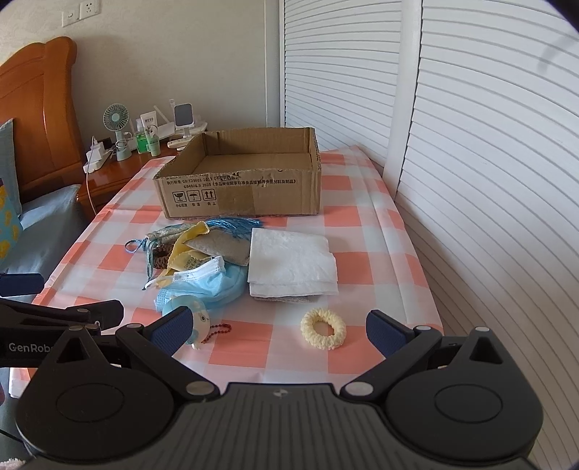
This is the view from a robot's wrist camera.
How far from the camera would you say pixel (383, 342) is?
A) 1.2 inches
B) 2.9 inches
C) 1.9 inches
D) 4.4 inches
D) 4.4 inches
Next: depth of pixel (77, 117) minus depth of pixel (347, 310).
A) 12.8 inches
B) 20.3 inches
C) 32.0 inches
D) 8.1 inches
B) 20.3 inches
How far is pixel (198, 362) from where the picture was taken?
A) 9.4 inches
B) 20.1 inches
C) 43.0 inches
A) 9.4 inches
